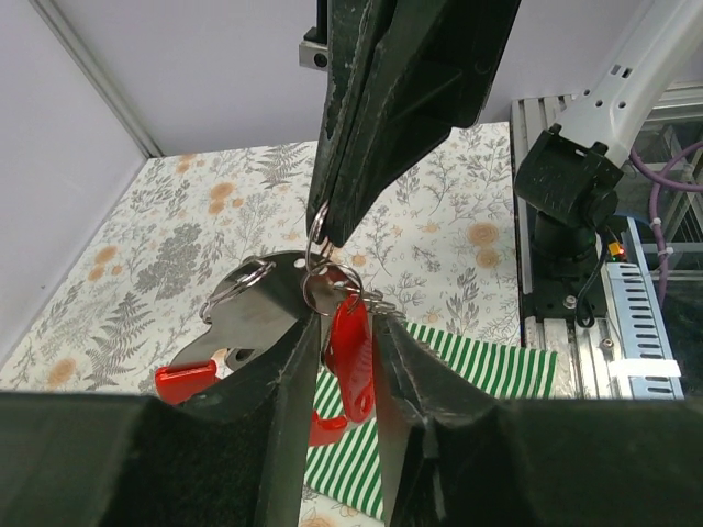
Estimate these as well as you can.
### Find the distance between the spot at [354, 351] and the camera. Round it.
14cm.

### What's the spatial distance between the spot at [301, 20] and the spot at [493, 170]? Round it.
38cm.

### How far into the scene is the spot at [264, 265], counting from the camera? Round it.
13cm.

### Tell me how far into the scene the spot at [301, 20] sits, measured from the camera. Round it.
66cm.

